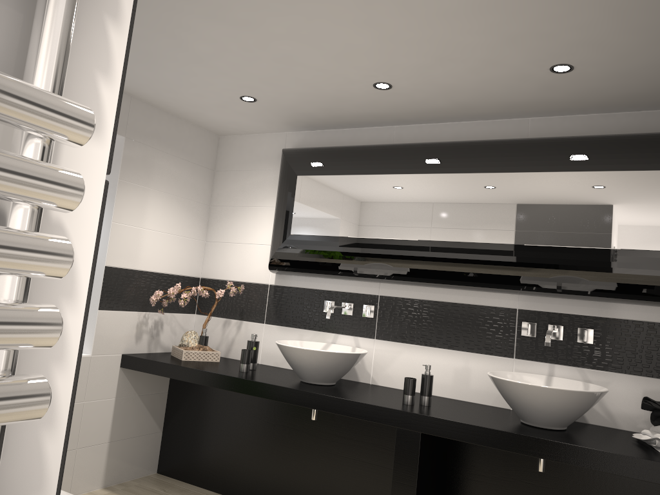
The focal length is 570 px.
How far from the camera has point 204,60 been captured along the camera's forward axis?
3035 millimetres

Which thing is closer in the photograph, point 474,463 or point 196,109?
point 474,463

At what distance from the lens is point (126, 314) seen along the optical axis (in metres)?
3.76

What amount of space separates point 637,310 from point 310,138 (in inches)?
91.7

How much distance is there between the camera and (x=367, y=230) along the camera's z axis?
348cm

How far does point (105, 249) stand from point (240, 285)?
1.00 metres

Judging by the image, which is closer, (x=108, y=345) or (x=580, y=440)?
(x=580, y=440)

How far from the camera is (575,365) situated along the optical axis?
3050mm

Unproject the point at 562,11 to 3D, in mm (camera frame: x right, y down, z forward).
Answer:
(891, -834, 2191)

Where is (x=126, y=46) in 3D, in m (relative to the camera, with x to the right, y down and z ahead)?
(-0.13, -0.12, 0.38)

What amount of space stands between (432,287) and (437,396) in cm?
64

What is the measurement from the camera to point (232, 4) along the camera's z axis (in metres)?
2.41

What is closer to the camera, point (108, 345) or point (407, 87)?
point (407, 87)

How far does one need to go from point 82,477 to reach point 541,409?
2736mm

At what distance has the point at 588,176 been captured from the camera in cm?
292

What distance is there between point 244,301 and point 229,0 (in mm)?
2317

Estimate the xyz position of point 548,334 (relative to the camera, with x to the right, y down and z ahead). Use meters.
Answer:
(1.12, 0.54, 2.92)

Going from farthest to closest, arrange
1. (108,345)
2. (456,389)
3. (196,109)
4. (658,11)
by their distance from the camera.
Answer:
(196,109), (108,345), (456,389), (658,11)

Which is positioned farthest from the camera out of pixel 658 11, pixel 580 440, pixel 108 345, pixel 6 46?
pixel 108 345

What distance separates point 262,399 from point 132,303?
107 cm

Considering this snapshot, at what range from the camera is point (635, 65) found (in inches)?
101

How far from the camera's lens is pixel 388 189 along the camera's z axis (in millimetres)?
3454

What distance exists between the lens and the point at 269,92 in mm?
3418
